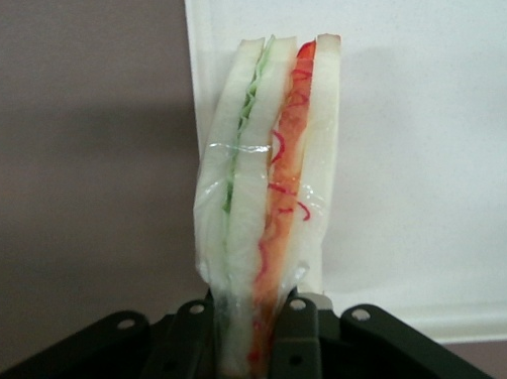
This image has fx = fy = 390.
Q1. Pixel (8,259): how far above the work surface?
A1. 0.0 centimetres.

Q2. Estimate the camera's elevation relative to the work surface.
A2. 22.7 centimetres.

